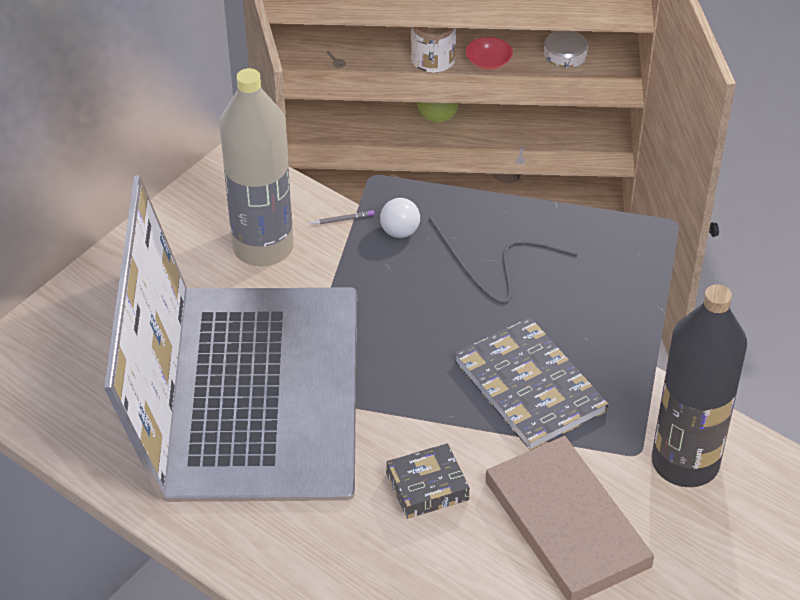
The box at x=427, y=480 is how far from the camera in feet? Answer in JSON.
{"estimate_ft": 7.0}
What is the depth value of the bottle at x=256, y=174 in feet? Answer in JSON.
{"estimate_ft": 7.5}
How far from the camera would you say the spot at pixel x=339, y=376 is in feet? Answer in JSON.
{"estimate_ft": 7.4}
If I drew a straight line from the bottle at x=256, y=174 to the spot at pixel x=620, y=575, how long would it be in feet? Answer in JSON.
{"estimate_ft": 2.4}
How much distance separates the camera from the book at x=530, y=383 in feet? Answer in JSON.
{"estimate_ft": 7.4}
What's the camera's distance to the laptop at x=231, y=379 in feet? Answer in JSON.
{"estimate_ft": 7.4}
